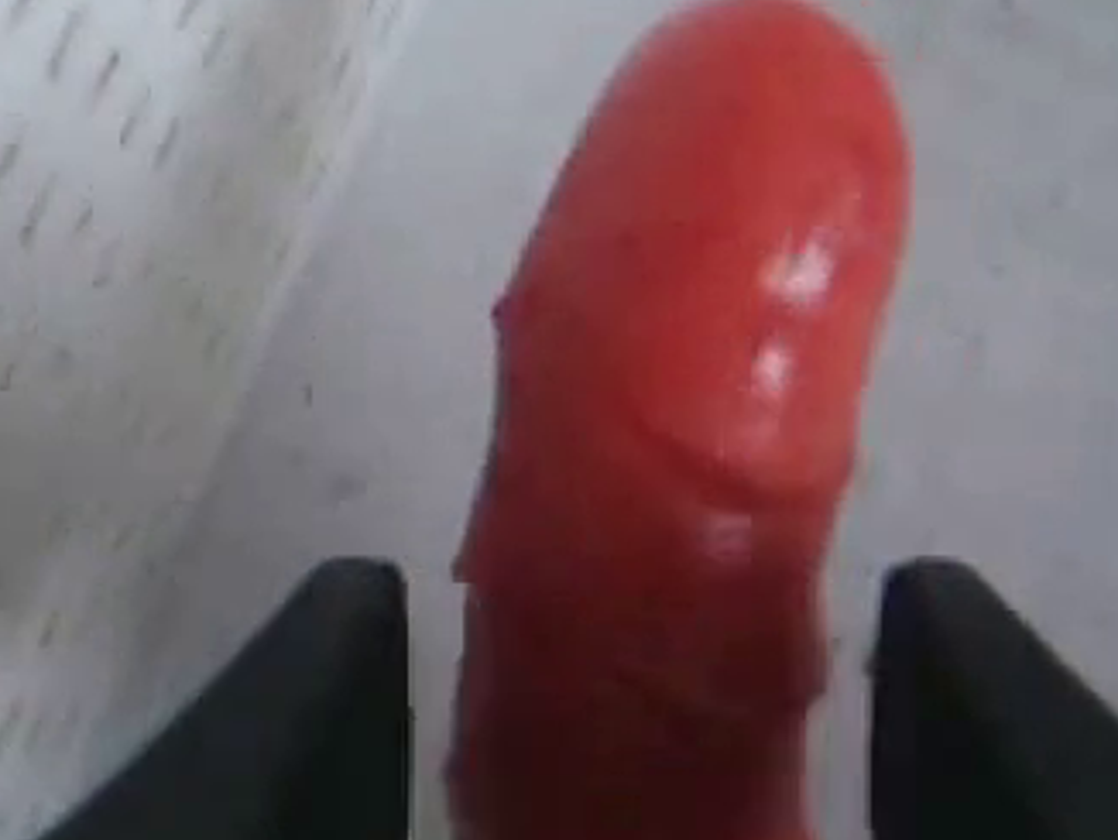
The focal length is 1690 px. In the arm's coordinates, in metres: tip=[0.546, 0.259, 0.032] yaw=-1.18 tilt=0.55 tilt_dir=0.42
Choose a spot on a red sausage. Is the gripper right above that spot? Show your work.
Red sausage: pixel (694, 351)
Going straight down, the gripper lands at: (655, 688)
Gap right in the image ~ 0.002 m
Gap up in the image ~ 0.021 m
Image right, in the arm's axes = (cos(yaw), sin(yaw)) = (cos(-1.18), sin(-1.18)) = (0.381, -0.925)
Image up, in the arm's axes = (-sin(yaw), cos(yaw)) = (0.925, 0.381)
Move = gap right * image right + gap up * image up = 0.002 * (0.381, -0.925) + 0.021 * (0.925, 0.381) = (0.020, 0.006) m
New position = tip + move = (0.546, 0.259) + (0.020, 0.006) = (0.566, 0.265) m
Length of the move = sqrt(0.020**2 + 0.006**2) = 0.021 m
Lined up (within 0.02 m)? 0.021 >= 0.02, so no
